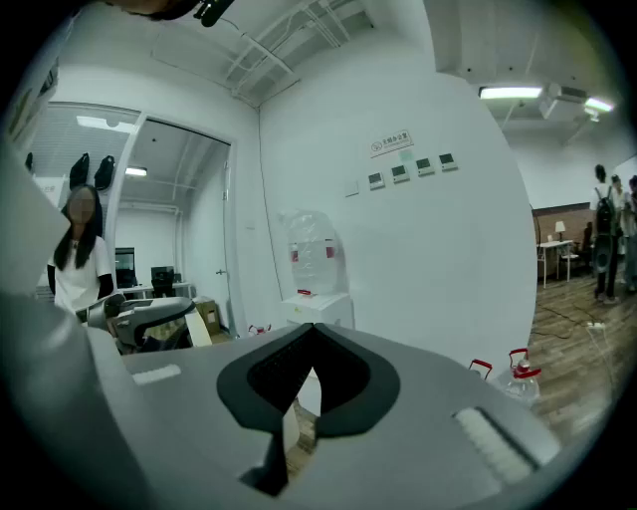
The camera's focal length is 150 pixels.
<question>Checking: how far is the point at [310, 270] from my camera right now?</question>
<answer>Approximately 74.4 centimeters.</answer>
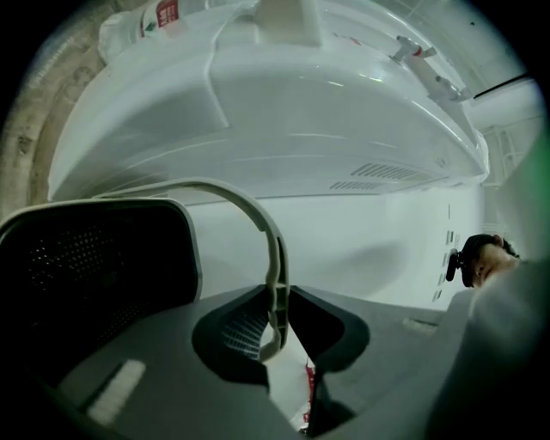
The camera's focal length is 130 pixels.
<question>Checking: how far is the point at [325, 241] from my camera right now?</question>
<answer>Approximately 34.0 centimeters.</answer>
